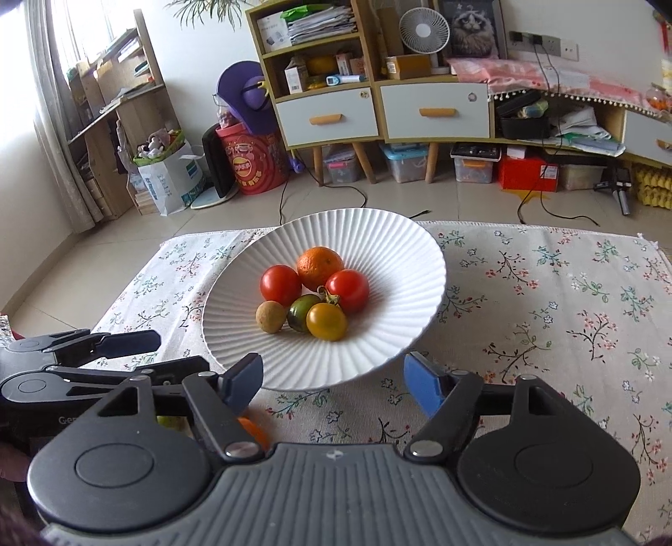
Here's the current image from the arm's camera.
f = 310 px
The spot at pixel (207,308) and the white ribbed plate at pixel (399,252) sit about 181 mm from each other.
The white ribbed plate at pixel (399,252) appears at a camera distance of 275 mm.
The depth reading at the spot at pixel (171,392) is 81 mm.
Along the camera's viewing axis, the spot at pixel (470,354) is 222 mm out.
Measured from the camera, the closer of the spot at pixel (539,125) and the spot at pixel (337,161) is the spot at pixel (539,125).
